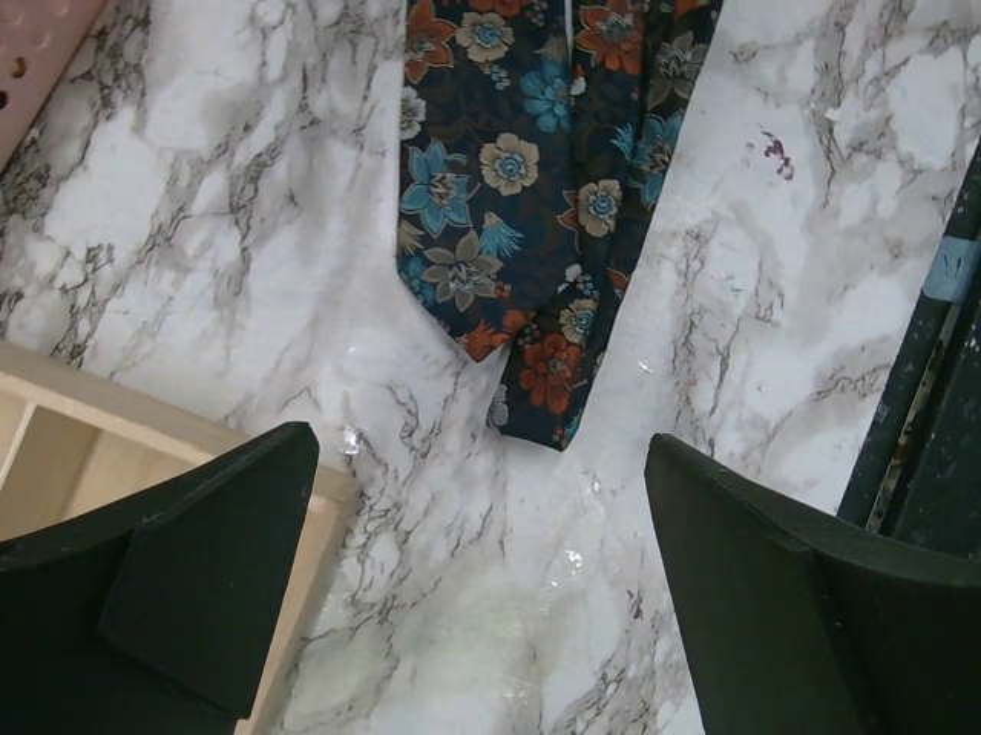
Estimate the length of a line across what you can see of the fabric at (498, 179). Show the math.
Actual size ≈ 11.0 cm
Edge pixels: (403, 148), (645, 227)
Size in pixels = sqrt((645 - 403)^2 + (227 - 148)^2) = 255 px
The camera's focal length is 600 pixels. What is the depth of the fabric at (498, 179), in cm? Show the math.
Distance from the camera = focal length * actual size / size in pixels = 600 * 11.0 / 255 = 25.9 cm
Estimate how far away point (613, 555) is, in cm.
27.4
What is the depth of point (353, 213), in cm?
26.3
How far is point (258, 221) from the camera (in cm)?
26.0
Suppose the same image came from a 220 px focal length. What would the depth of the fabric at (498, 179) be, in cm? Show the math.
Distance from the camera = focal length * actual size / size in pixels = 220 * 11.0 / 255 = 9.5 cm
